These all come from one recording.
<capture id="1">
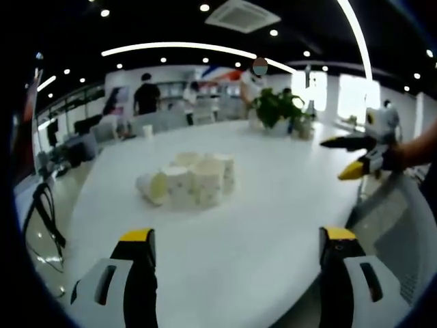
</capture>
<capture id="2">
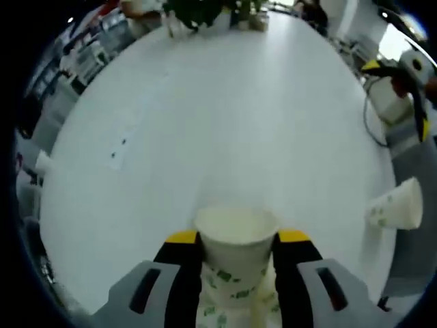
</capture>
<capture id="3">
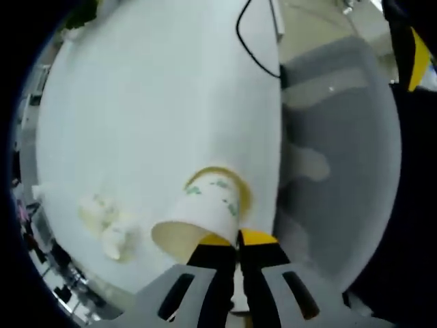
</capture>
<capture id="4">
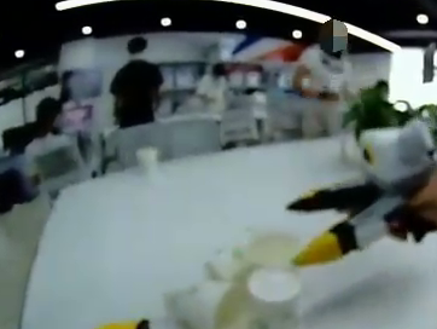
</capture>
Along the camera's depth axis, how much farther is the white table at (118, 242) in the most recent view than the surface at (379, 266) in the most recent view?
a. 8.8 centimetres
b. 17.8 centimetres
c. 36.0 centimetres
b. 17.8 centimetres
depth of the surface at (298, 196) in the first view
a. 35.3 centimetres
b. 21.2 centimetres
a. 35.3 centimetres
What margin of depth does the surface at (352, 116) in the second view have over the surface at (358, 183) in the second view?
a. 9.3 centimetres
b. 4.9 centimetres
b. 4.9 centimetres
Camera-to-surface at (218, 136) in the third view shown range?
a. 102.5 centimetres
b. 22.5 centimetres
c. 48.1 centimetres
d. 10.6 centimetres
b. 22.5 centimetres
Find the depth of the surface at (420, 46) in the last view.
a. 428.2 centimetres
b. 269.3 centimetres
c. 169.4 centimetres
a. 428.2 centimetres
